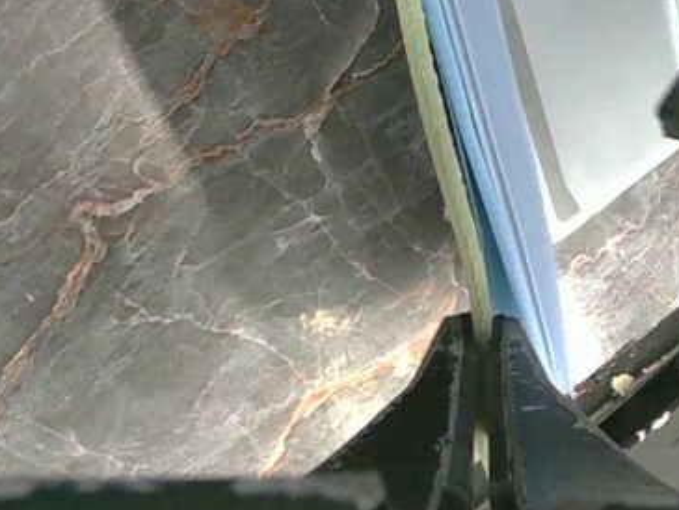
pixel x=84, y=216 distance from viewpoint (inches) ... 6.3
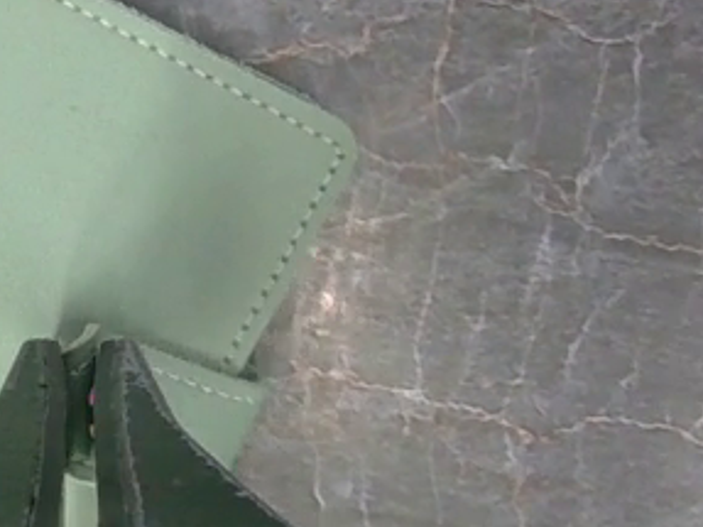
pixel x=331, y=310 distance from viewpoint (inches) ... 6.9
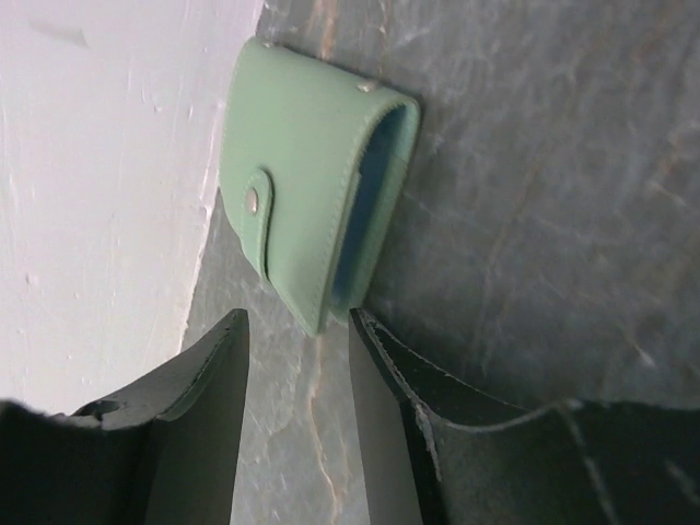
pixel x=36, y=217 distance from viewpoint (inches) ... 8.9
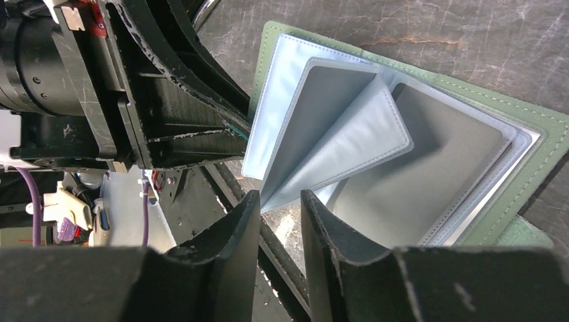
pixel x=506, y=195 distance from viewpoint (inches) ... 4.8
